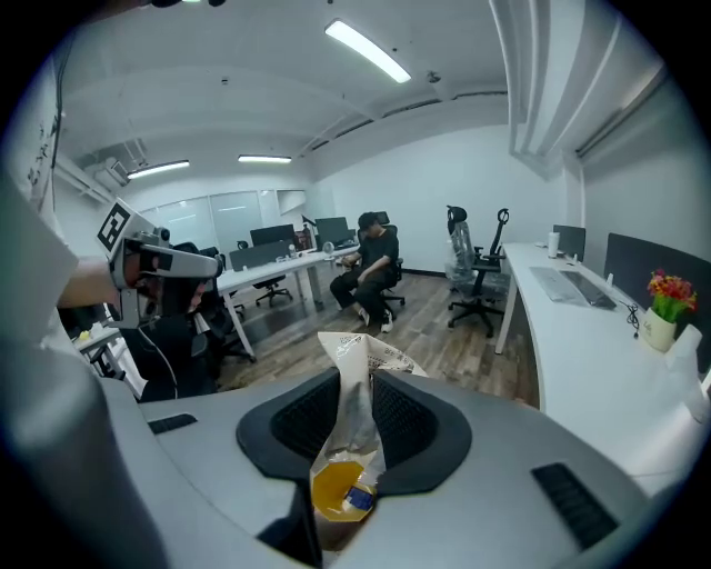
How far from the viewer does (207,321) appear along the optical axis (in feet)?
3.448

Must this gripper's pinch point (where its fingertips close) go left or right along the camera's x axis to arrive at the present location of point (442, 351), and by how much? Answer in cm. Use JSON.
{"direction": "right", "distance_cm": 72.2}

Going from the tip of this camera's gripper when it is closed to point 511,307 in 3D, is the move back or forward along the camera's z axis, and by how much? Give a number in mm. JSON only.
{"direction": "forward", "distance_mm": 835}

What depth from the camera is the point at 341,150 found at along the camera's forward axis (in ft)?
11.164

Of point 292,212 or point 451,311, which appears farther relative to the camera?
point 292,212

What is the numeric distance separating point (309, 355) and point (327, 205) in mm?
4061

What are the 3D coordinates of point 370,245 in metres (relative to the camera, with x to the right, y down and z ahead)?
(0.165, -0.501, 1.894)

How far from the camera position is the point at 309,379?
0.087m

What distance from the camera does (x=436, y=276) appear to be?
117.45 inches

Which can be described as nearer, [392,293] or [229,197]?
[392,293]

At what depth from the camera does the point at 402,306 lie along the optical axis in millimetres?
2123

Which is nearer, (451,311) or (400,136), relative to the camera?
(451,311)

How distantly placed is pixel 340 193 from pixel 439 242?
2.663m

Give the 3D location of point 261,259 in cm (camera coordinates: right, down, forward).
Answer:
(-109.8, -34.0, 179.7)

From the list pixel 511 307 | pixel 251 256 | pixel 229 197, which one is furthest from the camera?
pixel 229 197

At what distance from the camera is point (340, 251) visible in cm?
208.3

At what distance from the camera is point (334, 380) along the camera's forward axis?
0.317 feet

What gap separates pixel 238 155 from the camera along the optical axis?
9.245 ft

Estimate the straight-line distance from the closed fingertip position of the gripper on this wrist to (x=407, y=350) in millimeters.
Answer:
1401

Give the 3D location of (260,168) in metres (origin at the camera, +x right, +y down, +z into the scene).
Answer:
(-2.360, -2.975, 3.313)

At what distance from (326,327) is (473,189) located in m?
2.885

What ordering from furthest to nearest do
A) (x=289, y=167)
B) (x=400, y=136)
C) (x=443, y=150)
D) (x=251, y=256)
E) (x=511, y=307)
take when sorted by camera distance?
(x=289, y=167), (x=400, y=136), (x=443, y=150), (x=251, y=256), (x=511, y=307)

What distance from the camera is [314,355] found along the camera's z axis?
4.730 feet

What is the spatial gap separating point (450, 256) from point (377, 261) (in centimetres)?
71.4

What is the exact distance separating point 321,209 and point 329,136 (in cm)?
194.8

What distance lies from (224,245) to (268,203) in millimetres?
1482

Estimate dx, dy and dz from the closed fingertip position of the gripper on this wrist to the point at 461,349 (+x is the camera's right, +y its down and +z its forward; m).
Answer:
(0.890, 0.457, 1.129)
